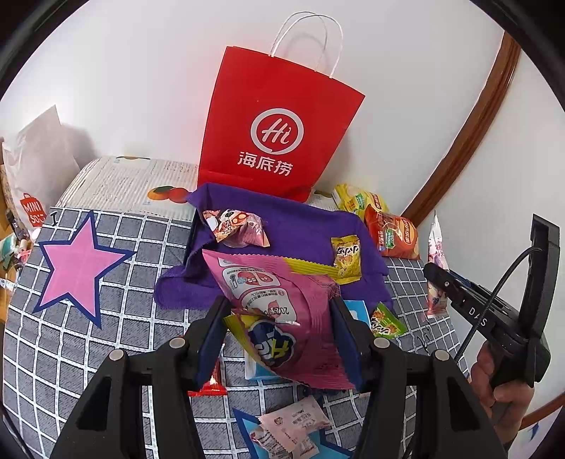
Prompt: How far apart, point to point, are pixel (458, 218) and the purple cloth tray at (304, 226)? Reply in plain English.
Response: They're about 53.6 centimetres apart.

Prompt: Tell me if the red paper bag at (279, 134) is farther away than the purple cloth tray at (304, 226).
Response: no

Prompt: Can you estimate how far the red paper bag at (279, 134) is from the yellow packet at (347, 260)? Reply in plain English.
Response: About 22.9 centimetres.

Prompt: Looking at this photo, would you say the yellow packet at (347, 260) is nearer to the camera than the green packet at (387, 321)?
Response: no

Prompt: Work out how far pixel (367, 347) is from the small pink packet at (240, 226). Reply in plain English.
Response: They're about 24.8 centimetres apart.

